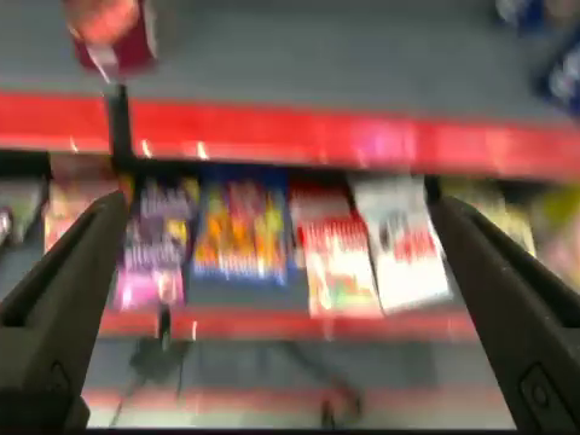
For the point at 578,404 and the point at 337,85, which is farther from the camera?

point at 337,85

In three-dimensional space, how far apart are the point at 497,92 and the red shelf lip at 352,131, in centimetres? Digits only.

14.7

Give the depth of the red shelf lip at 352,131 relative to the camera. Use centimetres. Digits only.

32.5

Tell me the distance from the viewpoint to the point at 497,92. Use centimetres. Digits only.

37.0

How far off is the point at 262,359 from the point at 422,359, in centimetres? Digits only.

42.3

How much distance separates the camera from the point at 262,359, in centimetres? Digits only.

98.1

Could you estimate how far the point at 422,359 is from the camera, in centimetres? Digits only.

106.8

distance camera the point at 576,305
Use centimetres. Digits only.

8.9

